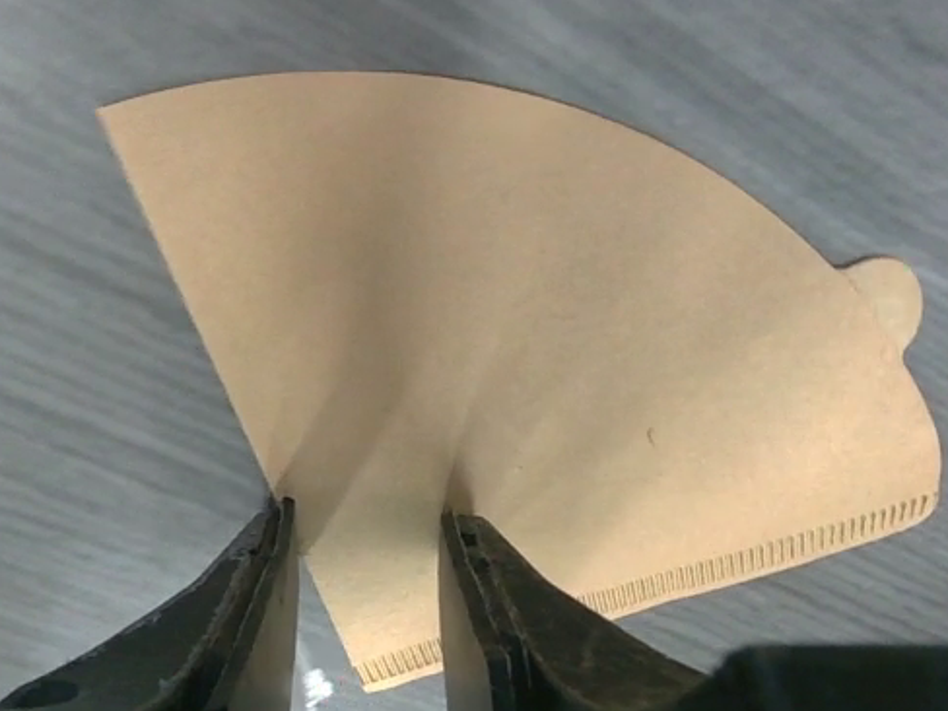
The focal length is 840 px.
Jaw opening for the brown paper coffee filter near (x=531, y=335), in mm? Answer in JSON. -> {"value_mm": 93}
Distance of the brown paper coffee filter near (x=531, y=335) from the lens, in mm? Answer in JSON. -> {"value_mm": 134}
